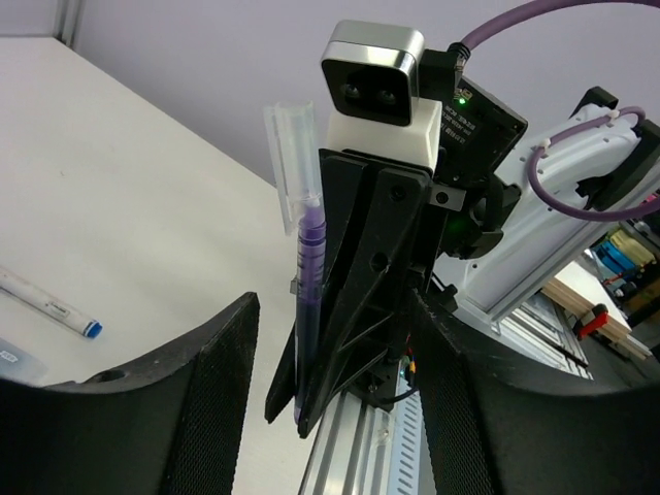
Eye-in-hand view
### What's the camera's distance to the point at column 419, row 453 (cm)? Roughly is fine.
The point at column 419, row 453 sits about 48 centimeters away.

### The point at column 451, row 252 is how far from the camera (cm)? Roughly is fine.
Roughly 32 centimeters.

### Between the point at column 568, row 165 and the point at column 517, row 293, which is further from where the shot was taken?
Farther: the point at column 517, row 293

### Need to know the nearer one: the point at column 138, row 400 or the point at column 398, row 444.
The nearer one is the point at column 138, row 400.

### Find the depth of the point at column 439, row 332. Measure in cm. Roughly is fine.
I'd say 10 centimeters.

